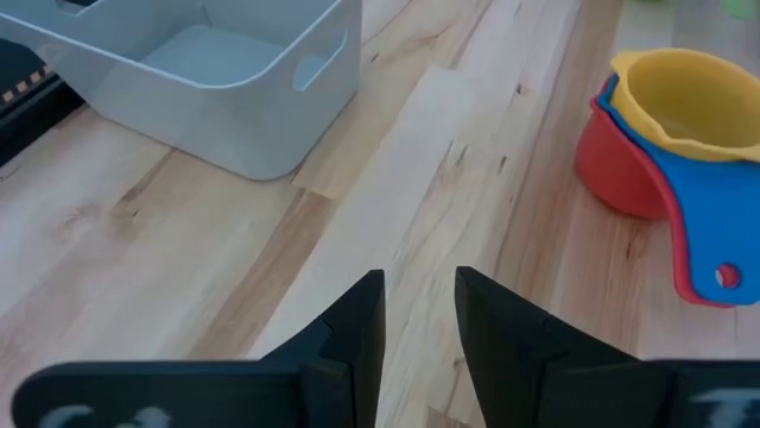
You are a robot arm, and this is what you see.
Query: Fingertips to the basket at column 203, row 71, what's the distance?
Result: 28.8 cm
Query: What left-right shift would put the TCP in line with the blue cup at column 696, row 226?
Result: Right 13.1 cm
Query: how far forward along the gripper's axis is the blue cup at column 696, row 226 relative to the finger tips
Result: 6.4 cm
